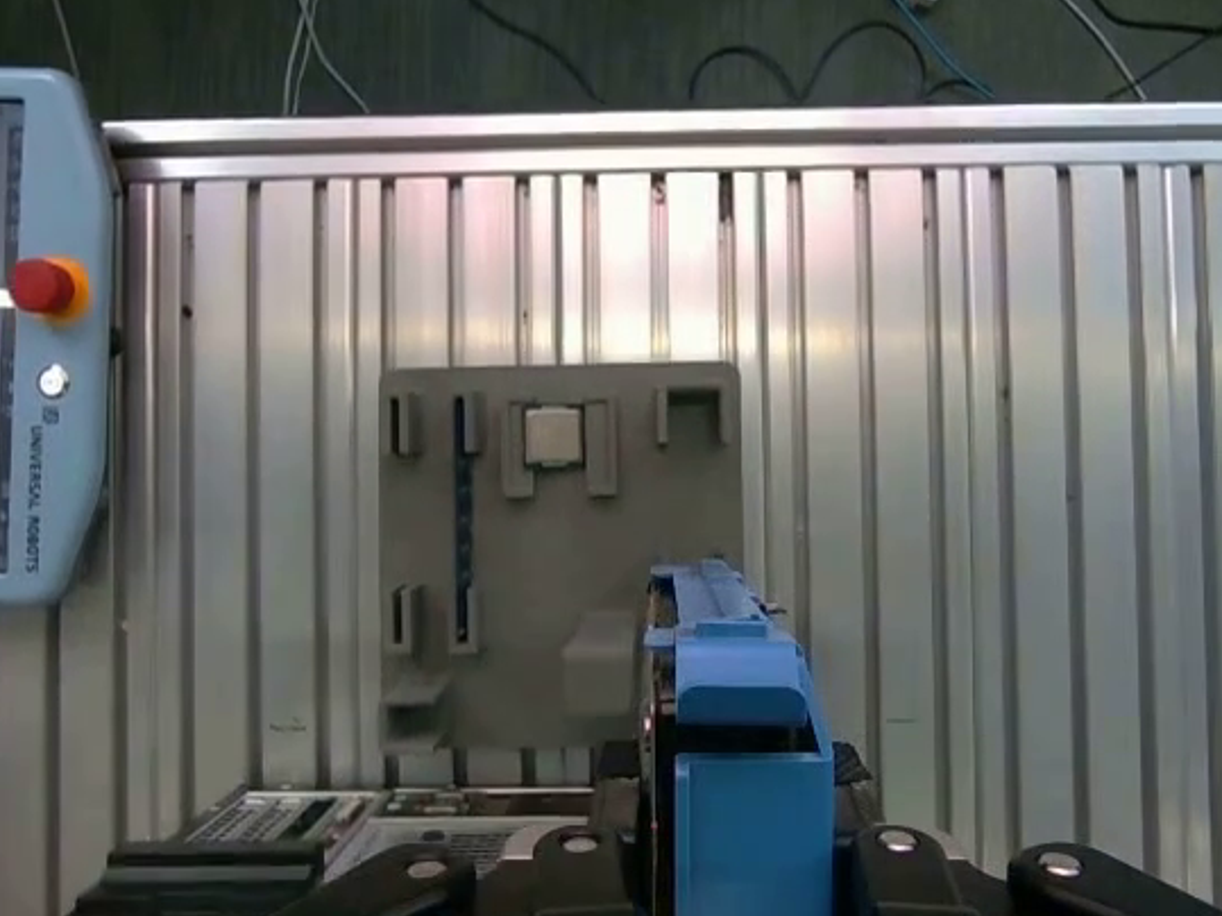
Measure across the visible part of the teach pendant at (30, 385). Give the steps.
Real size: about 29.4 cm
Opposite edges: (30, 69), (30, 604)
Apparent size = 604 - 69 = 535 px
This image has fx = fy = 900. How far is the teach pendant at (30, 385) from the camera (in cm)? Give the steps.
Distance = focal length * real size / apparent size = 900 * 29.4 / 535 = 49.5 cm
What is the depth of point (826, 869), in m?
0.116
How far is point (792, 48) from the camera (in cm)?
138.5
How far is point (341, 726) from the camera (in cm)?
52.0
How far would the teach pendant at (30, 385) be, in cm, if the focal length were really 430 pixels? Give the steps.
Distance = focal length * real size / apparent size = 430 * 29.4 / 535 = 23.6 cm
